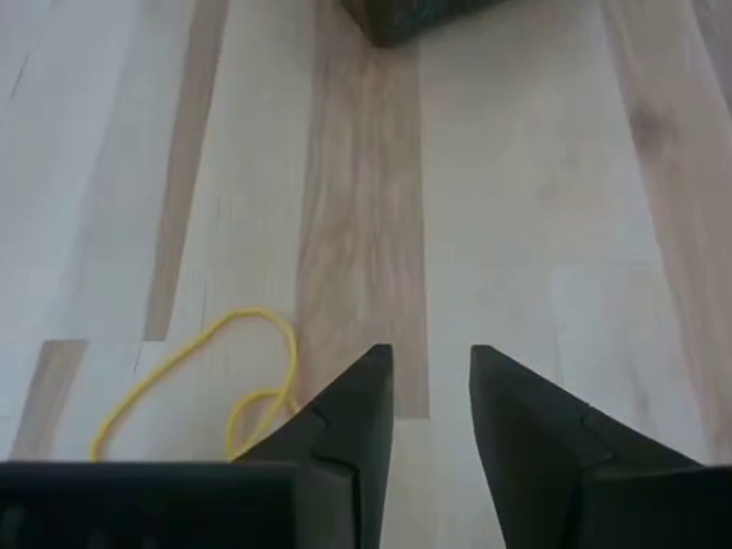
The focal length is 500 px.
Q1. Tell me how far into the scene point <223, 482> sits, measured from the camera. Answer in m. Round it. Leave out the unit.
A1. 0.04

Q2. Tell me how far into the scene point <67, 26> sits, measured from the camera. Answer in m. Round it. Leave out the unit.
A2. 0.24

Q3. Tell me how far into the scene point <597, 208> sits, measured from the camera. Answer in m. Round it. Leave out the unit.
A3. 0.19

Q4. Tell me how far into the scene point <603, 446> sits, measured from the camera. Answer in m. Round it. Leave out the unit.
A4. 0.06

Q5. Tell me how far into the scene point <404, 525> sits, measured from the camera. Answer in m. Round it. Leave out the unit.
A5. 0.15

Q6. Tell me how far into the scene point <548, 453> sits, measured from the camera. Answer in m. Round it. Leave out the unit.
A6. 0.07

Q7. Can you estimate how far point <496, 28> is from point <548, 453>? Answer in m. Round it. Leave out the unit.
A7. 0.22

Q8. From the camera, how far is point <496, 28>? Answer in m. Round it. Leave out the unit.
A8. 0.23

